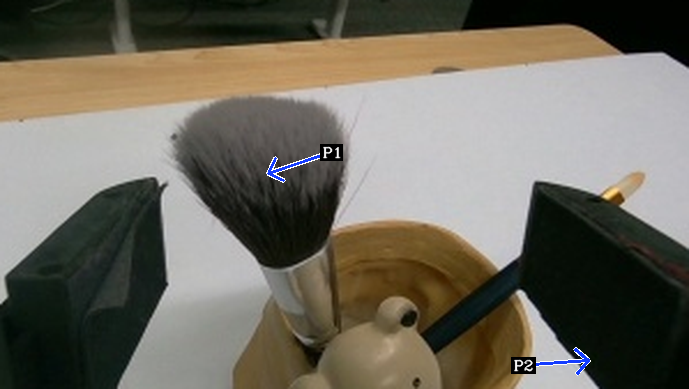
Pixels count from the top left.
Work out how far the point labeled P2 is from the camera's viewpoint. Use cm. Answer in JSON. {"result_cm": 8.8}
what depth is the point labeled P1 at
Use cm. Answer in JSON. {"result_cm": 6.6}
